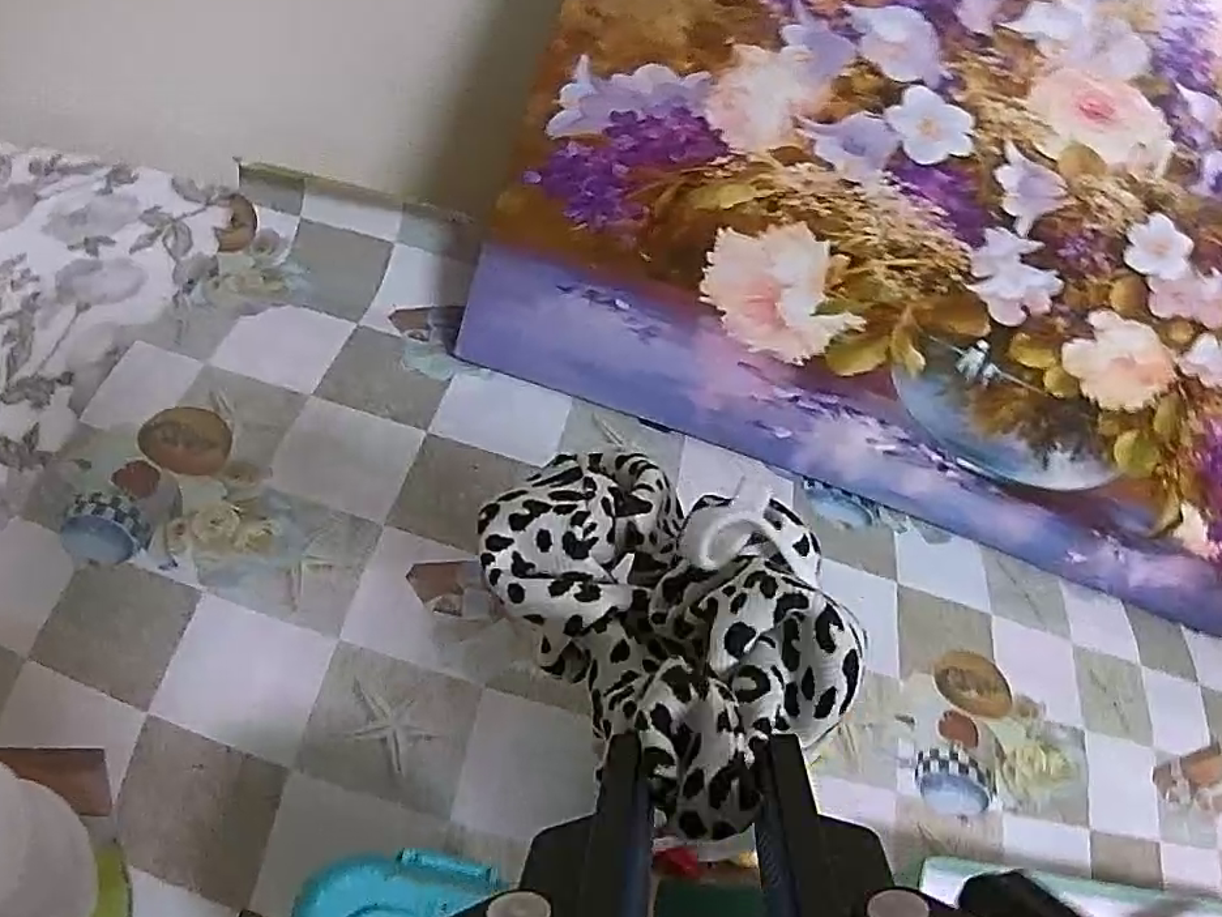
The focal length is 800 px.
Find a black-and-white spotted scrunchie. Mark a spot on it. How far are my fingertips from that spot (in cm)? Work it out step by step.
Where the fingertips would meet: at (692, 763), depth ≈ 13.1 cm
Black-and-white spotted scrunchie: at (686, 656), depth ≈ 13.8 cm
Forward = object depth - fingertip depth = 13.8 - 13.1 = 0.7 cm
Right of the fingertips ≈ -0.1 cm
Down from the fingertips ≈ -1.7 cm
Distance = √(forward² + right² + down²) = √(0.7² + (-0.1)² + (-1.7)²) = 1.8 cm
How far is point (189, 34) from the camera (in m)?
0.367
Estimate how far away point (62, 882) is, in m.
0.166
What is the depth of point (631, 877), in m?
0.091
